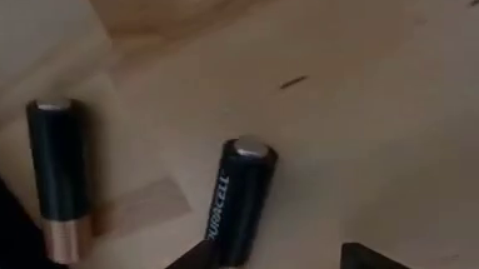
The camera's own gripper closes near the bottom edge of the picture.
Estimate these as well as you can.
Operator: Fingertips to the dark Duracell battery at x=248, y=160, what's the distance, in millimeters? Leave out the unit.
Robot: 28
